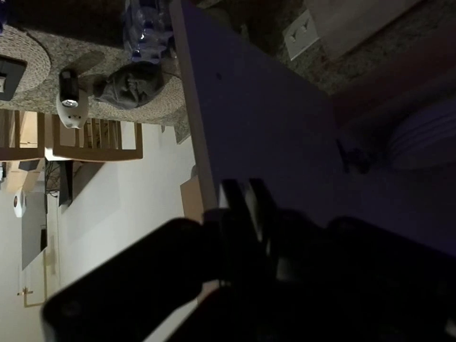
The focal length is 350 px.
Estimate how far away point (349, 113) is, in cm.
61.9
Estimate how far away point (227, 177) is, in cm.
32.9
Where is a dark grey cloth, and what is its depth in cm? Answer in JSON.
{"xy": [131, 87], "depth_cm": 123.3}
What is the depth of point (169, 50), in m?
1.094
